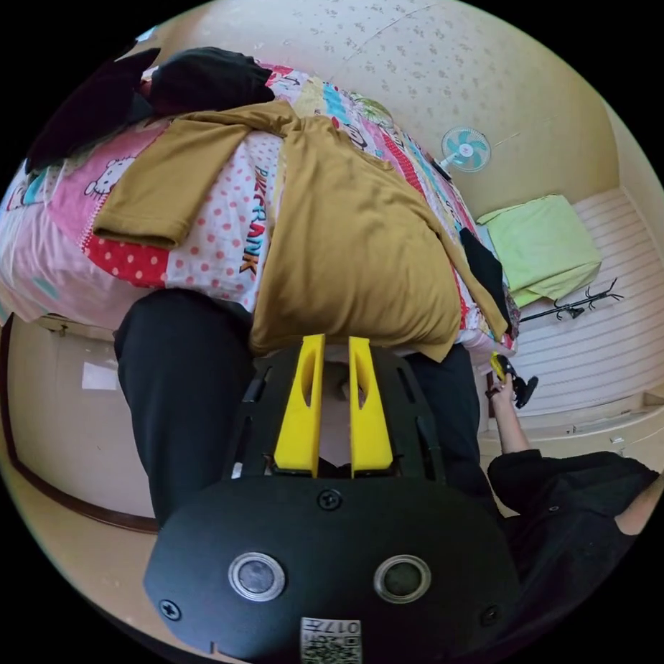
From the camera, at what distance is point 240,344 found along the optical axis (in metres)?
0.217

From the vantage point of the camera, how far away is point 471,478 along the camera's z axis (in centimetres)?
23.2

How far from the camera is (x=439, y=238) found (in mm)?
516

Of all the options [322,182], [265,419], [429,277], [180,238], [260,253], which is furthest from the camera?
[429,277]

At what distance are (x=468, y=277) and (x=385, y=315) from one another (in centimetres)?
41.3

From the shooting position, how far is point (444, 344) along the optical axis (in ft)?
1.388

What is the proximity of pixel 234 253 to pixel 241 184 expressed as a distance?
3.68 inches

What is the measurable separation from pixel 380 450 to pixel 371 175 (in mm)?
548

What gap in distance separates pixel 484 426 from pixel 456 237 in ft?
7.208

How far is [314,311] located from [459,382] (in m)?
0.373

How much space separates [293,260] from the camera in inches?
8.52

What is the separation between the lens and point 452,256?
518 millimetres

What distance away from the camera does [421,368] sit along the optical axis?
0.451 meters

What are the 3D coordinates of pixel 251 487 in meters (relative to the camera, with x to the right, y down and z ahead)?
(-0.024, 0.044, 0.045)

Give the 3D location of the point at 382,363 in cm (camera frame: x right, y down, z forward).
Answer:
(2.5, 1.6, 10.0)

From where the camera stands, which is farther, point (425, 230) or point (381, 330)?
point (425, 230)

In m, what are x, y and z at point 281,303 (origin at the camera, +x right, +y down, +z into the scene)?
(-0.058, -0.033, 0.225)

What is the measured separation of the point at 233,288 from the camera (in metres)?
0.203

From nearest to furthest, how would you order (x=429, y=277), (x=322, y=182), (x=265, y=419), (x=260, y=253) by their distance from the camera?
1. (x=265, y=419)
2. (x=260, y=253)
3. (x=322, y=182)
4. (x=429, y=277)

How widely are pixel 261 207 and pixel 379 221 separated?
8.50 inches

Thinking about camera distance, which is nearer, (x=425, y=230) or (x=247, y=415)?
(x=247, y=415)

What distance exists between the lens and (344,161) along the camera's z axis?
1.106 ft
